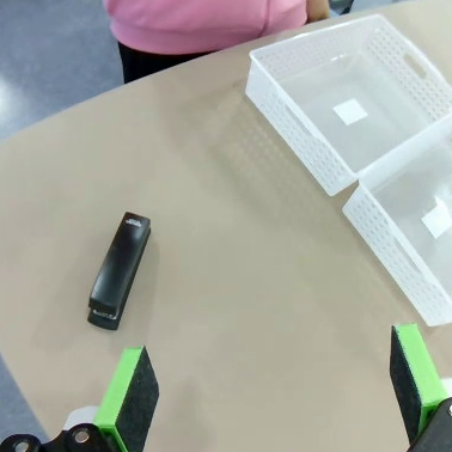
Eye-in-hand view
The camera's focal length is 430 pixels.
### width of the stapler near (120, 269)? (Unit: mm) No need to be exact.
about 32 millimeters

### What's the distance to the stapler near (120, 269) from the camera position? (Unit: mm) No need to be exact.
about 402 millimeters

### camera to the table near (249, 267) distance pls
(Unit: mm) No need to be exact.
about 492 millimeters

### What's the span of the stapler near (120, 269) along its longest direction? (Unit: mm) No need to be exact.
about 122 millimeters

